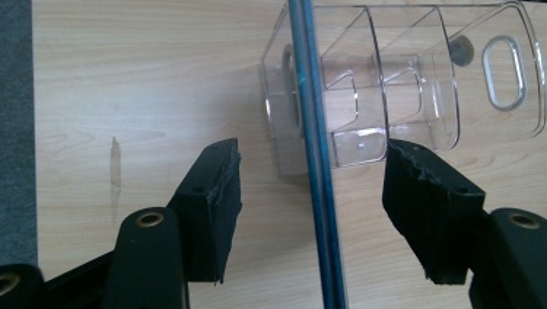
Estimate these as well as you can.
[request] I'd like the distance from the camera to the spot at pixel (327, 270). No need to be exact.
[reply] 9 cm
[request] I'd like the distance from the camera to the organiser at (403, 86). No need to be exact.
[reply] 43 cm
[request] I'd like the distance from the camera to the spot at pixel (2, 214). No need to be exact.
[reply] 86 cm
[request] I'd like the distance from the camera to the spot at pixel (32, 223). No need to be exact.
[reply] 88 cm
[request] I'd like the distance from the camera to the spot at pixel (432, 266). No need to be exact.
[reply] 8 cm
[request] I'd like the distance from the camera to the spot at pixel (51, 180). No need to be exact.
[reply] 33 cm
